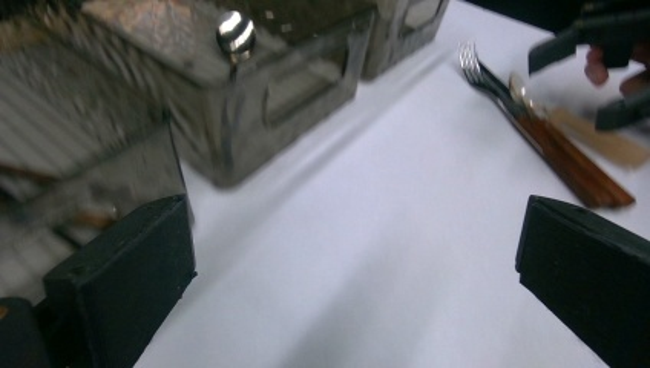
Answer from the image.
Longest visible extent of the spoon handle at pixel (597, 189)?
(A) 1.8 inches
(B) 3.9 inches
(B) 3.9 inches
